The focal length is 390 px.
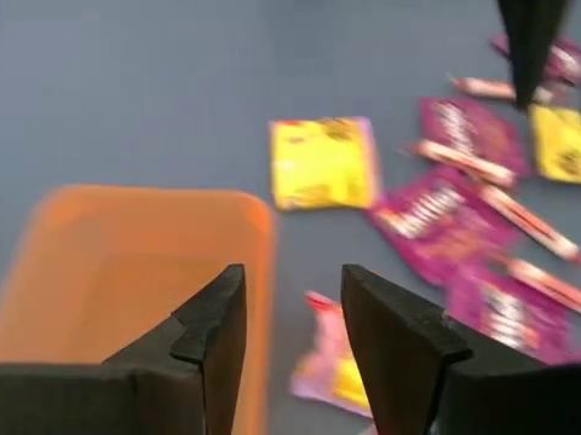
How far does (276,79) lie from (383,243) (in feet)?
0.60

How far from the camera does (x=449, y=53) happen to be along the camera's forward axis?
387 millimetres

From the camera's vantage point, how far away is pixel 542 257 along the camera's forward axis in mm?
273

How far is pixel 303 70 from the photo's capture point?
366 mm

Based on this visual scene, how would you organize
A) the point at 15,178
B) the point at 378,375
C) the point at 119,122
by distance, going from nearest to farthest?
the point at 378,375
the point at 15,178
the point at 119,122

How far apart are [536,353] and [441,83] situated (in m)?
0.23

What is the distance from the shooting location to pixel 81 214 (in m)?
0.22

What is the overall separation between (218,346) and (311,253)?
20.4cm

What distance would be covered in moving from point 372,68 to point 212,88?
0.15 meters

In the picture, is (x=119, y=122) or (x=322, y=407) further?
(x=119, y=122)

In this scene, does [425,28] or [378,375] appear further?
[425,28]

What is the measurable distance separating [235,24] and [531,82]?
0.29m

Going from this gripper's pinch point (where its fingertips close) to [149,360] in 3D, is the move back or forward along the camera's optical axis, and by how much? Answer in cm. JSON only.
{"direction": "back", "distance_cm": 5.3}

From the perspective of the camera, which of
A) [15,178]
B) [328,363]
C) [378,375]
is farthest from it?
[15,178]

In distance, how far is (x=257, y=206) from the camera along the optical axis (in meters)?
0.21

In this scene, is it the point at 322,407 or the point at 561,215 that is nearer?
the point at 322,407

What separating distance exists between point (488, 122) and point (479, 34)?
12.9 centimetres

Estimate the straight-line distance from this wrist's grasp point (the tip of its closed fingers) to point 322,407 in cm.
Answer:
13.9

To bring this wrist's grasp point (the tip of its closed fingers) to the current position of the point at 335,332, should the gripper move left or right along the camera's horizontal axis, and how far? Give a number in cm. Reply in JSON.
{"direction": "right", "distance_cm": 2.3}

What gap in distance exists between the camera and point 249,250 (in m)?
0.24

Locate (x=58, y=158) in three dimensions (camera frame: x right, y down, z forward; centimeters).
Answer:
(-18.7, -4.7, 30.1)

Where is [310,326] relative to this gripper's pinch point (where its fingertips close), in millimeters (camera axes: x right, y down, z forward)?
(11, 47, 132)

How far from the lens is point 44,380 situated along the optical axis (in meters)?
0.03

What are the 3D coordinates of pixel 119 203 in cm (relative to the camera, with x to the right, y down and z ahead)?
(-9.8, -0.8, 21.6)

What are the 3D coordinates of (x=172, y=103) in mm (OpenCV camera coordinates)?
(-104, -101, 338)

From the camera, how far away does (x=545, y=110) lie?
326mm

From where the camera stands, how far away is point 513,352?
0.06 metres
